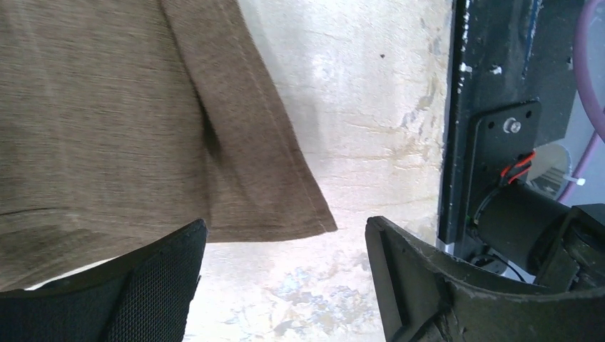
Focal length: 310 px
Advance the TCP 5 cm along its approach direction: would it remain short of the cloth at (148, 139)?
No.
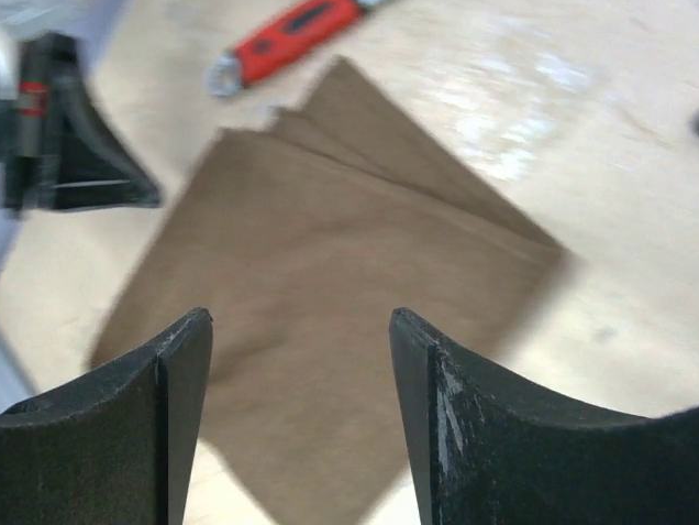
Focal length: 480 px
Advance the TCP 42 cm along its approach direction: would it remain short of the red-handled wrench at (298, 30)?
No.
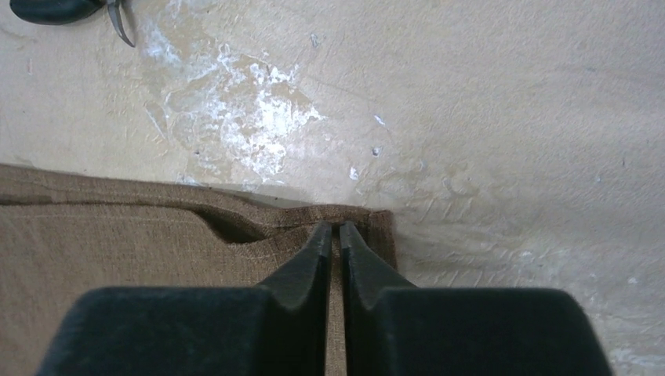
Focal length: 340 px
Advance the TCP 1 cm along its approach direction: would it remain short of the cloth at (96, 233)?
Yes.
